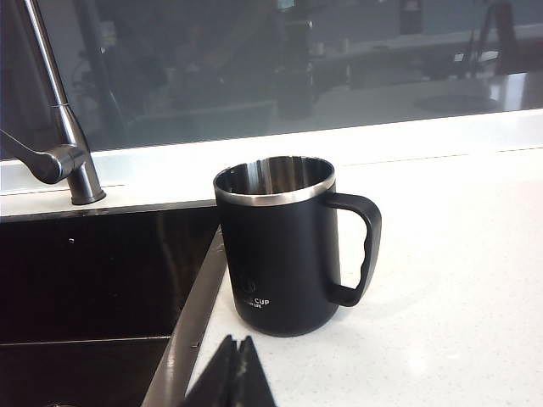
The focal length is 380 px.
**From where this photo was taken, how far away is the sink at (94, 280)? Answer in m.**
0.535 meters.

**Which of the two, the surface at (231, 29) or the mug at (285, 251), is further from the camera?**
The surface at (231, 29).

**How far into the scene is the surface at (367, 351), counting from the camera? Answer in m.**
0.253 meters.

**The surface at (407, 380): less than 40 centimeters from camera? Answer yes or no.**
Yes.

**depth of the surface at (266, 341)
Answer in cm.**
27.1 centimeters.

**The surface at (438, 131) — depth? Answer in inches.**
23.0 inches.

